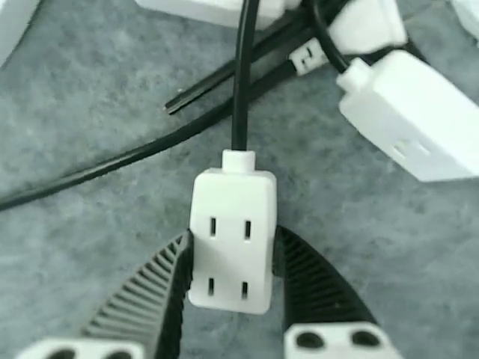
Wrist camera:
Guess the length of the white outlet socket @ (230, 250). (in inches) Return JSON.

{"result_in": 2.2}

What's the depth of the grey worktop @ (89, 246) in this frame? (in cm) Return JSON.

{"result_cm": 13.5}

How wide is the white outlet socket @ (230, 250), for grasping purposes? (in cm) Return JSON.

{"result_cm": 2.9}

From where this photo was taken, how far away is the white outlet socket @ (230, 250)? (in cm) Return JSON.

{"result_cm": 11.5}

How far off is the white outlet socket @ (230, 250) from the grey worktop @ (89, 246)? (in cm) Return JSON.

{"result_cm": 6.0}

